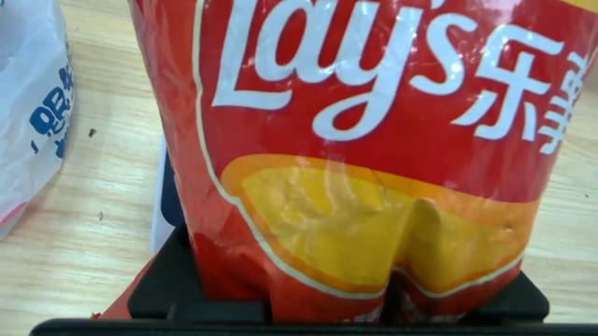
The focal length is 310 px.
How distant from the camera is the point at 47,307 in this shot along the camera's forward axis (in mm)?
162

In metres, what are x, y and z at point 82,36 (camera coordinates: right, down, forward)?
(-0.176, -0.107, 0.247)

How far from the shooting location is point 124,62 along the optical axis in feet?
0.802

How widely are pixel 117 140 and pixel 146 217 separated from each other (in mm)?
62

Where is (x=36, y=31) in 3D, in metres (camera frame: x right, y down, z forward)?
(-0.152, -0.080, 0.176)

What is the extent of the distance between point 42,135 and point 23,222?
5.2 cm

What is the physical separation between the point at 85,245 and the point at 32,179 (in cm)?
4.7

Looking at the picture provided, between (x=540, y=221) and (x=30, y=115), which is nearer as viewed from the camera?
(x=30, y=115)

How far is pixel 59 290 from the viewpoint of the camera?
0.167 metres

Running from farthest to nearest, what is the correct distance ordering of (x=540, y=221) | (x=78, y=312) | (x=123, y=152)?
1. (x=540, y=221)
2. (x=123, y=152)
3. (x=78, y=312)

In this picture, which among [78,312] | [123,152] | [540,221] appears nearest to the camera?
[78,312]

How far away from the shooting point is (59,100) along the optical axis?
0.185 metres

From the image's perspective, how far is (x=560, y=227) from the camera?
27.8 centimetres

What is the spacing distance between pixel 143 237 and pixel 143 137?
7.3cm

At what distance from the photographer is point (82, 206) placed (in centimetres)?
18.9

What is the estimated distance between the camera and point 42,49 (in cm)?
17.8

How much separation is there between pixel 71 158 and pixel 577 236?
0.419 metres

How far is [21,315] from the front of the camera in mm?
159

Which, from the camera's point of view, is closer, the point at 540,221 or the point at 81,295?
the point at 81,295

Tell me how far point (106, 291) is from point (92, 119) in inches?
4.74

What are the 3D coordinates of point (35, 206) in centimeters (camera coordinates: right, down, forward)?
(-15.9, 2.3, 18.2)

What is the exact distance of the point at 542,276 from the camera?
248 mm
